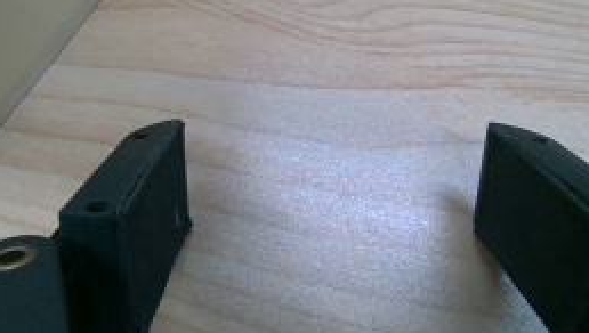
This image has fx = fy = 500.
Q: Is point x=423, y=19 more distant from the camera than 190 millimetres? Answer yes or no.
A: No
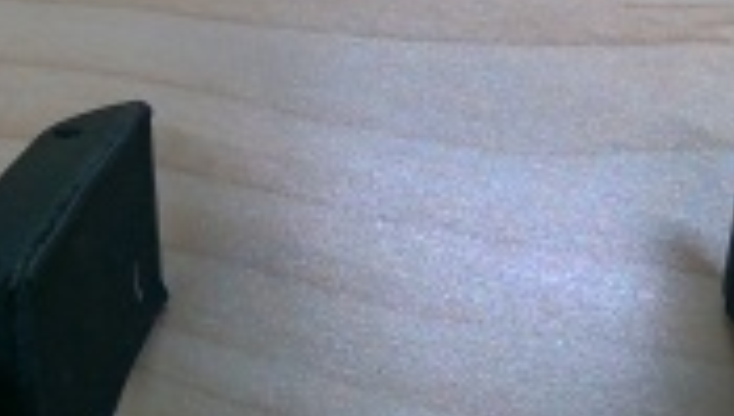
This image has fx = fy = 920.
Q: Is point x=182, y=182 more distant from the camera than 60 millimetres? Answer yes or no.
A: Yes
